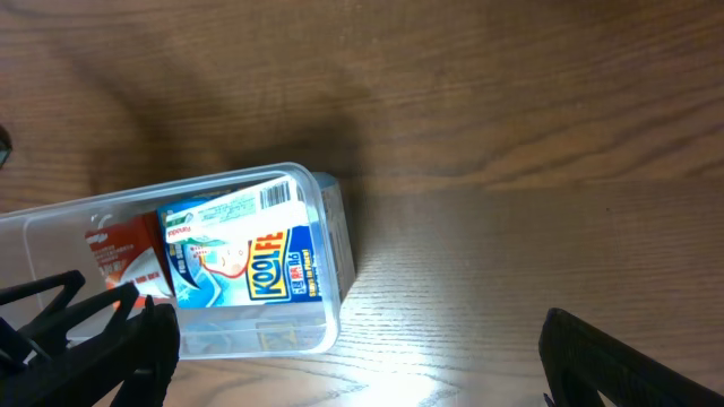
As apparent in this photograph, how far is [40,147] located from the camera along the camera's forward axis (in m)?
0.408

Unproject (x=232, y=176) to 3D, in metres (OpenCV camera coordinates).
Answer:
(-0.088, -0.017, 0.257)

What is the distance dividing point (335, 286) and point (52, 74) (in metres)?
0.393

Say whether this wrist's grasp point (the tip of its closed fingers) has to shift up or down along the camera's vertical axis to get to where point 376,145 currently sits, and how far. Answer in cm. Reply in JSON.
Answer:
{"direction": "up", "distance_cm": 8.4}

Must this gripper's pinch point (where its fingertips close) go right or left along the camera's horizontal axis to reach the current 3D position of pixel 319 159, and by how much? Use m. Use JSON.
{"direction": "left", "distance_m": 0.035}

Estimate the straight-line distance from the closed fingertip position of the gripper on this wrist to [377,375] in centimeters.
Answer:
28.7

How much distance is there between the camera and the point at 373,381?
0.351 meters

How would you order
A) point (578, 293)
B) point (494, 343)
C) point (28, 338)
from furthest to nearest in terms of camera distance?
point (494, 343) > point (578, 293) > point (28, 338)

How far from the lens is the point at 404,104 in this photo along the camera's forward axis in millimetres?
310

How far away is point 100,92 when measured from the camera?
14.96 inches

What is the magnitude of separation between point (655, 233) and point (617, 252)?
3.0cm

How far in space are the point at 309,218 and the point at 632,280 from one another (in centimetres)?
25.9

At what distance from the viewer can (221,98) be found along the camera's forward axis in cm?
34.9

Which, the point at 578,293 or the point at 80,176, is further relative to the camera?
the point at 80,176

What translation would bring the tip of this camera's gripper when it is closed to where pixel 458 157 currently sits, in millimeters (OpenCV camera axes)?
(83, -72, 211)

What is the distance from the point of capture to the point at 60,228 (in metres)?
0.372

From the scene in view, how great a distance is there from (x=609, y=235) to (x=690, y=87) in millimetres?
119

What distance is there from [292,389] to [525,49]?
37.9cm

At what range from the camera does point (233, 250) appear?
0.329 m

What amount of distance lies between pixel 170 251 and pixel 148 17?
229 mm

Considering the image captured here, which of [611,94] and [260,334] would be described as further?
[260,334]

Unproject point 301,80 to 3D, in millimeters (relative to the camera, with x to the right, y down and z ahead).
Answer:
(-51, -108, 328)

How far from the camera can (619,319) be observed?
29.4cm

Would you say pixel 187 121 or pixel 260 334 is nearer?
pixel 260 334

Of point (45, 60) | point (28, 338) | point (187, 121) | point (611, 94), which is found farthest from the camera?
point (45, 60)

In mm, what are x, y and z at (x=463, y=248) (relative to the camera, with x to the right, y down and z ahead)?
(90, 40, 315)

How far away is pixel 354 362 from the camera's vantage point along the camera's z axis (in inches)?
13.91
